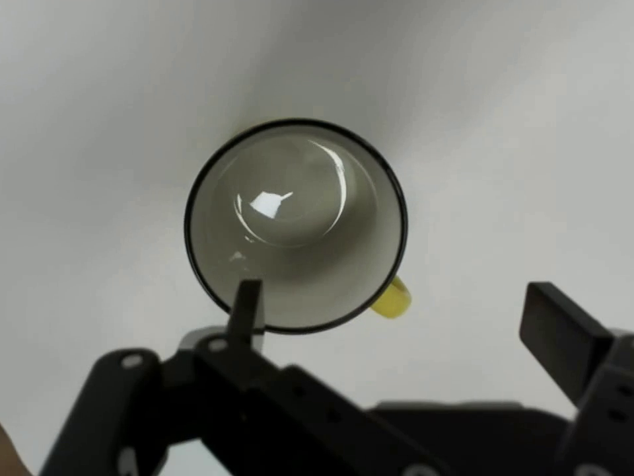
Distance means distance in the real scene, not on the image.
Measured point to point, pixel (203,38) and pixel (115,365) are 0.20 m apart.
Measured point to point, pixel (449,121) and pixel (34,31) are 0.23 m apart.
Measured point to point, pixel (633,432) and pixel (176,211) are 0.25 m apart.
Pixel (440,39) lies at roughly 0.26 m from the camera.
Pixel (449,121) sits 0.28 m from the camera.
